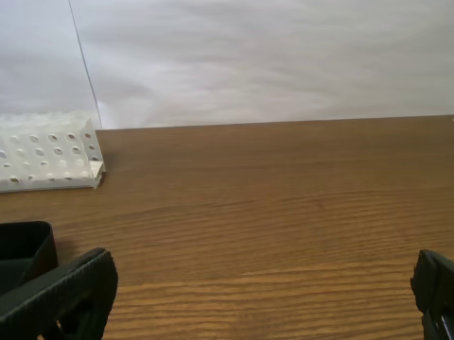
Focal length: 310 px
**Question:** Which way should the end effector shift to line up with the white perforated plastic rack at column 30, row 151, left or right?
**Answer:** Left.

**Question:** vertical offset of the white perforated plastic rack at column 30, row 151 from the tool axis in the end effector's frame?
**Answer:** Down 9.3cm.

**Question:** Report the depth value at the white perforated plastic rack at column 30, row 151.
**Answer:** 40.4cm.

